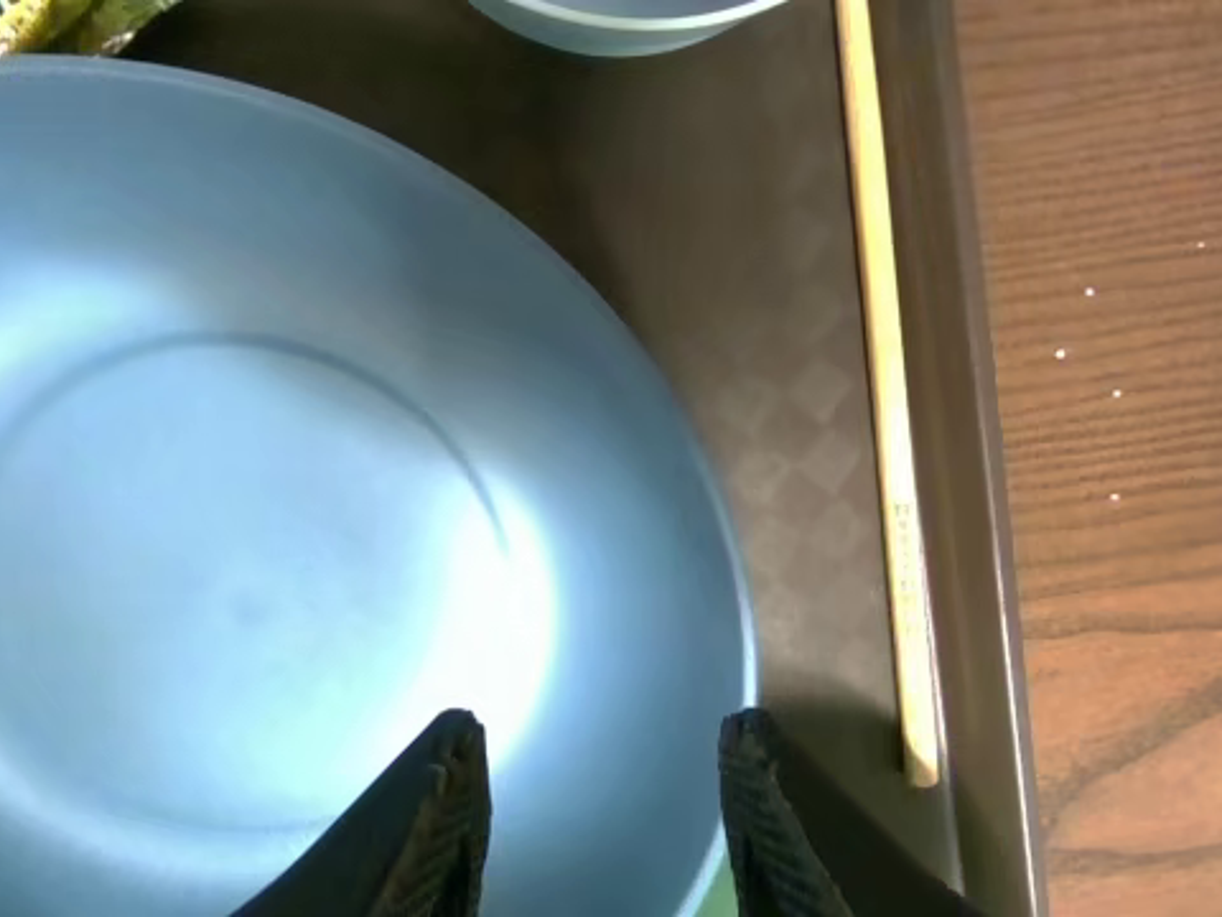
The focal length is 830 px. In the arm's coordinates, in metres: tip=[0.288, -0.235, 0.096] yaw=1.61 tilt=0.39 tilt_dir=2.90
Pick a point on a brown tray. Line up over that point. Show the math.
Brown tray: pixel (660, 161)
Where the gripper would land: (546, 574)
Error right in the image ~ 0.026 m
Error up in the image ~ 0.093 m
Image right, in the arm's axes = (cos(yaw), sin(yaw)) = (cos(1.61), sin(1.61)) = (-0.039, 0.999)
Image up, in the arm's axes = (-sin(yaw), cos(yaw)) = (-0.999, -0.039)
Move = error right * image right + error up * image up = 0.026 * (-0.039, 0.999) + 0.093 * (-0.999, -0.039) = (-0.094, 0.022) m
New position = tip + move = (0.288, -0.235) + (-0.094, 0.022) = (0.194, -0.213) m
Distance to move = sqrt((-0.094)**2 + 0.022**2) = 0.097 m
Lined up to begin with (within 0.02 m)? 0.097 >= 0.02, so no
